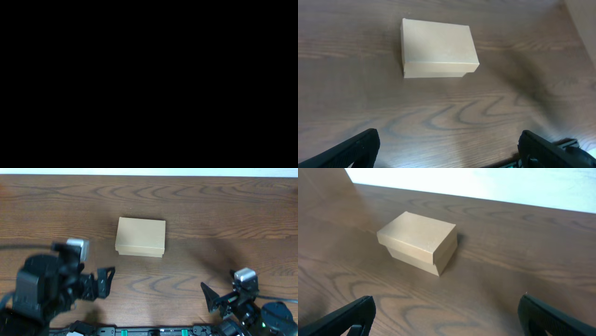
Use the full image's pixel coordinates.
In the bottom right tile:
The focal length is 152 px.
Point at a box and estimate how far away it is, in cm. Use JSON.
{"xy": [418, 241], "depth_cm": 40.2}
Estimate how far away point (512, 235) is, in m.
0.54
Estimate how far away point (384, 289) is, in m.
0.45
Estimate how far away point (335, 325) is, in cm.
6.4
